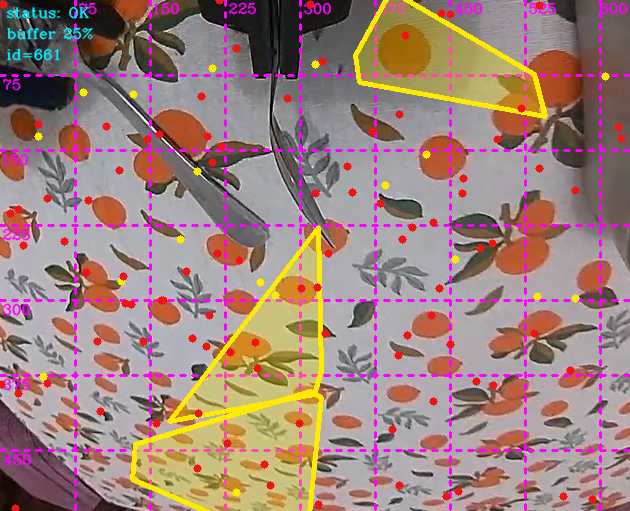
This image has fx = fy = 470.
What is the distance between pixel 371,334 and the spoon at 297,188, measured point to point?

roughly 102 mm

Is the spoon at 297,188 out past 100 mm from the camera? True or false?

True.

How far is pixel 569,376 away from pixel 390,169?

Around 202 mm.

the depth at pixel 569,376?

It's roughly 278 mm from the lens.

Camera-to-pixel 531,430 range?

Close to 323 mm.

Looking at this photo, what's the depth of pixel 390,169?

It's 200 mm away.

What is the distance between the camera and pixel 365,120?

Estimated at 187 mm.

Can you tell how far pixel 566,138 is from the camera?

About 180 mm from the camera.

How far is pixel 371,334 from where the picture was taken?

I'd say 266 mm.

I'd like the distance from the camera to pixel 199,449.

Pixel 199,449 sits about 398 mm away.

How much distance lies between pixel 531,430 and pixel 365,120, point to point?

Roughly 281 mm.

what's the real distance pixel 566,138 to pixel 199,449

About 379 mm.

